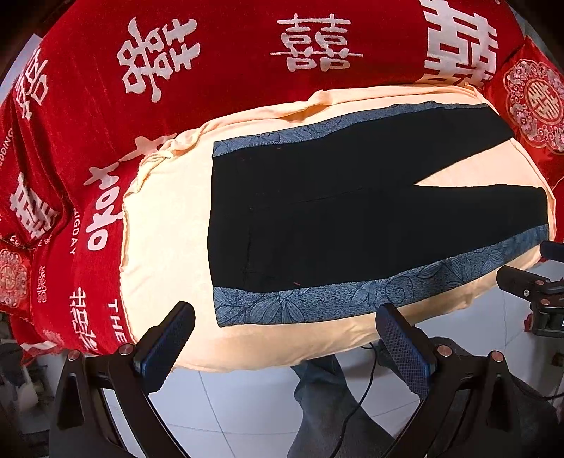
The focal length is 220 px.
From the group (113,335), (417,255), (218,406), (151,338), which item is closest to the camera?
(151,338)

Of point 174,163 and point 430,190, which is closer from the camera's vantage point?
point 430,190

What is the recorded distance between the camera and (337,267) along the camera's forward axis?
1.027 feet

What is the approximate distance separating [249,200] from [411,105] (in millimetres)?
427

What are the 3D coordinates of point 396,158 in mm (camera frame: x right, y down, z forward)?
(207, -146, 339)

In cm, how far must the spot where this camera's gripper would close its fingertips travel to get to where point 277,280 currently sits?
19.0

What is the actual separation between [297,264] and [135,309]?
1.147ft

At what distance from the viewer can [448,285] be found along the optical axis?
0.28 meters

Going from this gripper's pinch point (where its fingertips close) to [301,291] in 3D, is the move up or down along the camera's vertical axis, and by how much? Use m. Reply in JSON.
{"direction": "down", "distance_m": 0.044}

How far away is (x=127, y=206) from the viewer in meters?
0.43

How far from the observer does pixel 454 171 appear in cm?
31.1

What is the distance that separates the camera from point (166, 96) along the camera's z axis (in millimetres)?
341

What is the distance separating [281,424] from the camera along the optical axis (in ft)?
2.31

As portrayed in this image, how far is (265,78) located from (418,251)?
1.459ft

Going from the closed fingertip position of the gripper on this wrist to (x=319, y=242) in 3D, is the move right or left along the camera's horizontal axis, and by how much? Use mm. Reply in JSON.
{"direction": "right", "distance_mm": 55}

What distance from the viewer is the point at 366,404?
69.3 centimetres

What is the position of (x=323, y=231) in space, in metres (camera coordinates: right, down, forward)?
(0.062, -0.010, 0.328)

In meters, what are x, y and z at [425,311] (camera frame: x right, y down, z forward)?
(0.249, 0.128, 0.305)

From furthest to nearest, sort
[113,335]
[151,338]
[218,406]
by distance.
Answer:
[218,406] > [113,335] > [151,338]

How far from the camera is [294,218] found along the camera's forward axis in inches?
13.40

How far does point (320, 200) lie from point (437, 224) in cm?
20.6

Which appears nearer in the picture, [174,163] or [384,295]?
[384,295]

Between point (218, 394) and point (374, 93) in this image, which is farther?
point (218, 394)

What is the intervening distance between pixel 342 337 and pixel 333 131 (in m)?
0.39

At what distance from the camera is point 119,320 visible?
37.1 cm

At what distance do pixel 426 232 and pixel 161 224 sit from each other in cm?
49.2

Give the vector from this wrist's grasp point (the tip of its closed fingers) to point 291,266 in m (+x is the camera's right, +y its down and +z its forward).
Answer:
(0.013, 0.008, 0.190)
